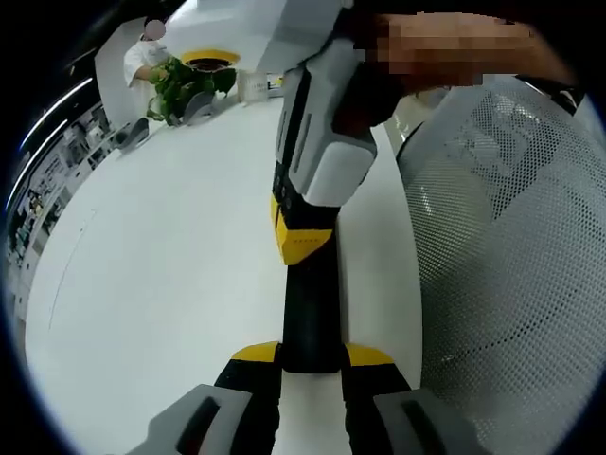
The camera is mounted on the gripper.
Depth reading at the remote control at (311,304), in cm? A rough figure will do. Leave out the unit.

13

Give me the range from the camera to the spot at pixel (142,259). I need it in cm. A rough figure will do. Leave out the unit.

17

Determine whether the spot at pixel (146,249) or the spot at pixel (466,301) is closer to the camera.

spot at pixel (466,301)

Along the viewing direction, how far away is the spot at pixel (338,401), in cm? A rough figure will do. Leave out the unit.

10

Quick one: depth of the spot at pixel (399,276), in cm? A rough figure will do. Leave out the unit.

15

